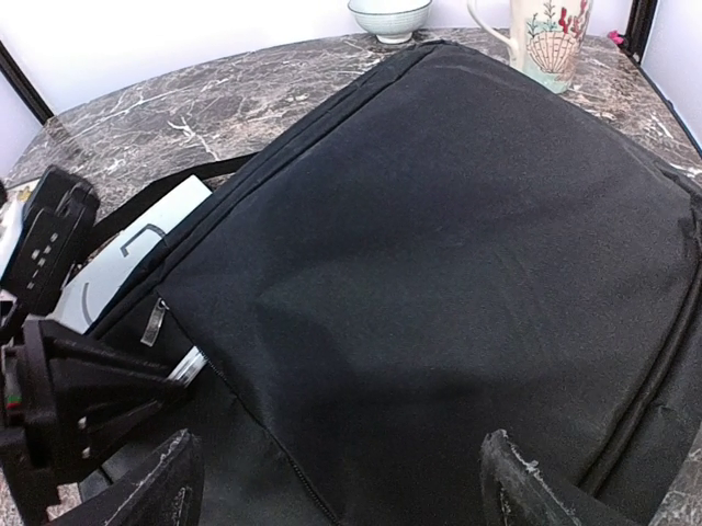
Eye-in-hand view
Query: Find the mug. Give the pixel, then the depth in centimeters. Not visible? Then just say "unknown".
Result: (543, 33), 28.3 cm
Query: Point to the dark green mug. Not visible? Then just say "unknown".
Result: unknown
